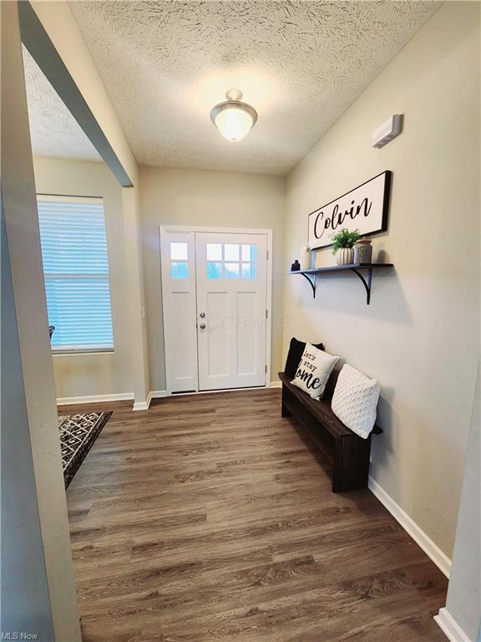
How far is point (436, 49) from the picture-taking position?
1.21 metres

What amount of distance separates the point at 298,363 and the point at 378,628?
1656 mm

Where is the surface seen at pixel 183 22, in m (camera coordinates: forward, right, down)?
(1.26, -0.30, -1.54)

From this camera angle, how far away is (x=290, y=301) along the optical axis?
3.07m

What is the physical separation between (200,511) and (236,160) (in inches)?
124

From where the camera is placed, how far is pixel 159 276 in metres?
2.93

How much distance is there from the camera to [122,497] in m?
1.62

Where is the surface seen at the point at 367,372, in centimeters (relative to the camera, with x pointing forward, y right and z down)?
(173, 90, 36)

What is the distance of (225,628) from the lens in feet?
3.28

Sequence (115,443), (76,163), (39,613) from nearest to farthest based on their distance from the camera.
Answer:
(39,613) → (115,443) → (76,163)

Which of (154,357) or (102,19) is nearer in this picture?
(102,19)

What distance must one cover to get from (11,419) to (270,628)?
1286mm

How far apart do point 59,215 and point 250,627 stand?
3.63 meters

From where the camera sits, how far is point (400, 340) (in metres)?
1.45

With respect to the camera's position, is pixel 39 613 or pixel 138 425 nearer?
pixel 39 613

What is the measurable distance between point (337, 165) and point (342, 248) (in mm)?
848

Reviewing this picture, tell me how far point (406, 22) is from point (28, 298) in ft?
7.05

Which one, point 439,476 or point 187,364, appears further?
point 187,364

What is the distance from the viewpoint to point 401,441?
146 centimetres

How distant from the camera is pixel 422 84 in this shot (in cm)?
127

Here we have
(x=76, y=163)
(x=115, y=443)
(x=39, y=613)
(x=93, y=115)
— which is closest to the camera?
(x=39, y=613)

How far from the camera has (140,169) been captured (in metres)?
2.77

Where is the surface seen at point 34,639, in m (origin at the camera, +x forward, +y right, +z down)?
(0.75, -0.63, 0.97)
